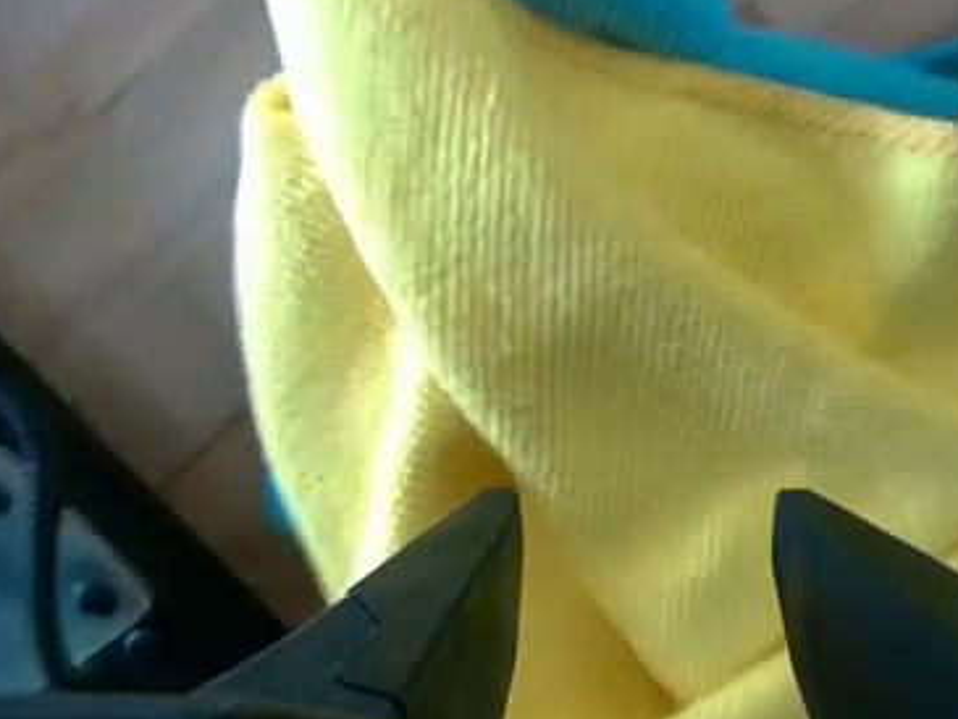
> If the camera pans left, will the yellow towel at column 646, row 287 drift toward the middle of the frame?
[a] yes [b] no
b
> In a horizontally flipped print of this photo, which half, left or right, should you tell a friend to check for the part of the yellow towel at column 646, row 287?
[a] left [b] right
a
